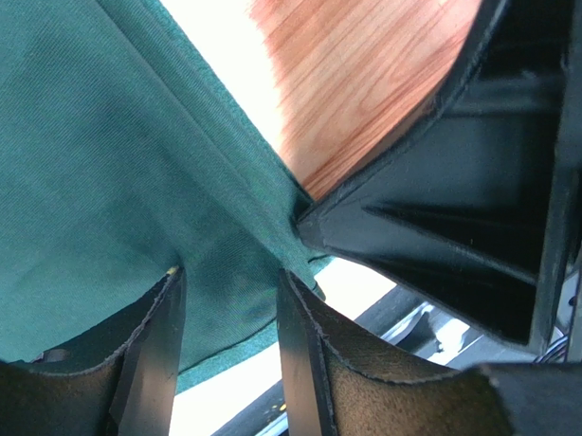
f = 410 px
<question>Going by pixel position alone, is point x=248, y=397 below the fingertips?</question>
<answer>yes</answer>
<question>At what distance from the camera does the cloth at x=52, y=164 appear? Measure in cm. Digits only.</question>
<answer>13.4</answer>
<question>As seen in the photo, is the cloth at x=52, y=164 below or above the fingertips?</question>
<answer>above</answer>
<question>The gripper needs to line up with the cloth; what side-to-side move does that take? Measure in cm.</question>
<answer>5.9 to the left</answer>
